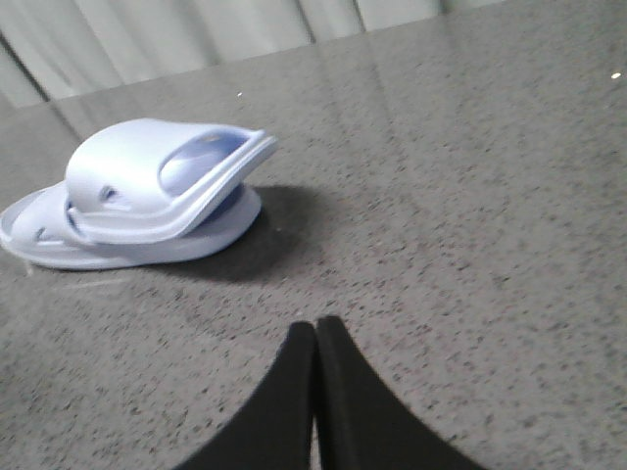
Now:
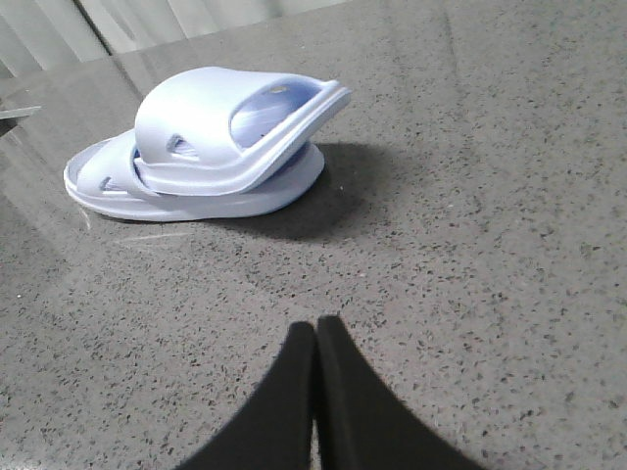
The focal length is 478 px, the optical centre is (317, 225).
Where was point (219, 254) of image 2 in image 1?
[160, 299]
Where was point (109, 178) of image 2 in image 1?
[43, 229]
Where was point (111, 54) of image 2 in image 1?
[48, 100]
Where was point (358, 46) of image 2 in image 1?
[292, 93]
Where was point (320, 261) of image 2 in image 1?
[259, 302]
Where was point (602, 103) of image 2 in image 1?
[507, 146]
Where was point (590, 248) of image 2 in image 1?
[501, 279]
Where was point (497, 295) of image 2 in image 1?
[422, 327]
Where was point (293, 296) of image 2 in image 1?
[233, 338]
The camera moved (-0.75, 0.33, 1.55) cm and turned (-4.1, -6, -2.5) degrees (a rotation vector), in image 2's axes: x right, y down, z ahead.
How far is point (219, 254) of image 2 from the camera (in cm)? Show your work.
In image 1: (160, 299)
Lens distortion: small
Corrected for the turn = (160, 299) rotated by (4.1, 6, 2.5) degrees = (213, 257)
Parallax in x = 213 - 219 = -6 px, too small to triangulate
Depth by eye: about 31.6 cm
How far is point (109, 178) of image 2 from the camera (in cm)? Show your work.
In image 1: (43, 229)
Lens distortion: small
Corrected for the turn = (43, 229) rotated by (4.1, 6, 2.5) degrees = (106, 185)
Parallax in y = 185 - 178 = 7 px, too small to triangulate
Depth by eye: about 36.8 cm
